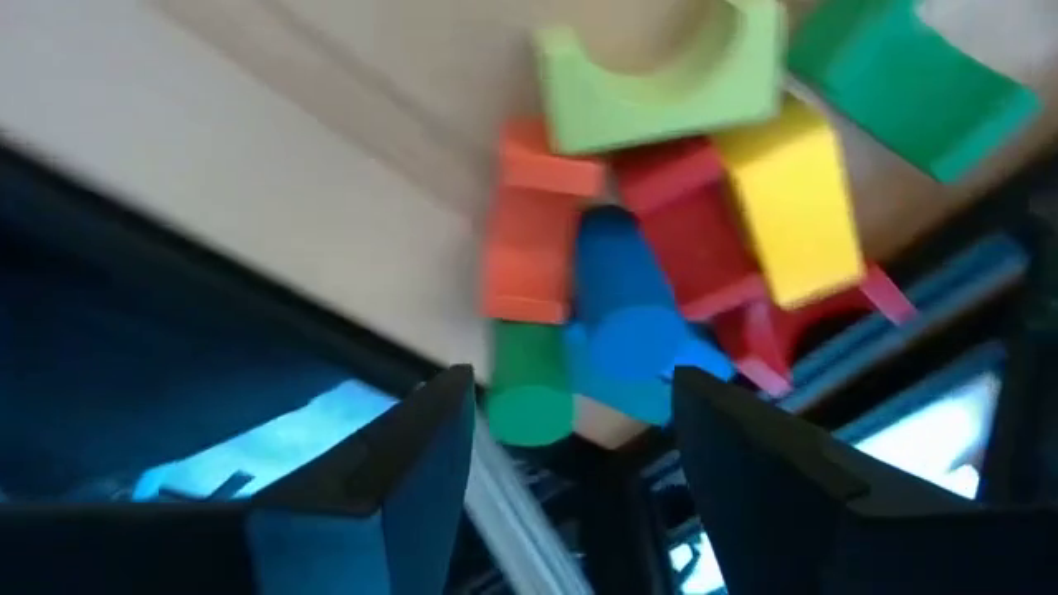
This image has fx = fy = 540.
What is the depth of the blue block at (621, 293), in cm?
18.6
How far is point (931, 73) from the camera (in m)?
0.156
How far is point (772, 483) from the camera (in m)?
0.074
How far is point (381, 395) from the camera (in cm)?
24.9
